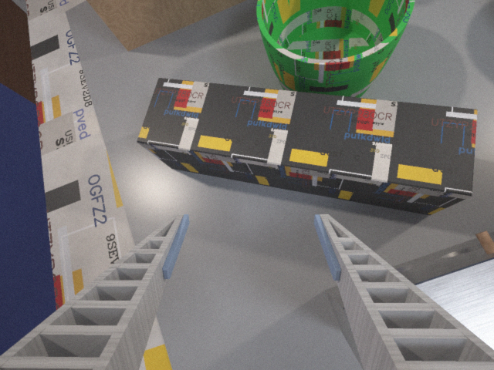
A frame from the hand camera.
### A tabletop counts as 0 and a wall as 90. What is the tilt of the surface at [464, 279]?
~0 degrees.

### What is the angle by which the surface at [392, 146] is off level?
~0 degrees.

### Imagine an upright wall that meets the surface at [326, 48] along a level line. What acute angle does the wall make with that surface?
~90 degrees.

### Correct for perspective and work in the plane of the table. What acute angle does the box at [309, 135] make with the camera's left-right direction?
~14 degrees.

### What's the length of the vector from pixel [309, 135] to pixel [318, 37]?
~5.3 inches.

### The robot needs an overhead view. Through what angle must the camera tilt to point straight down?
~19 degrees.

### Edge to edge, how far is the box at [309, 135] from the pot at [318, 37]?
~0.5 inches.

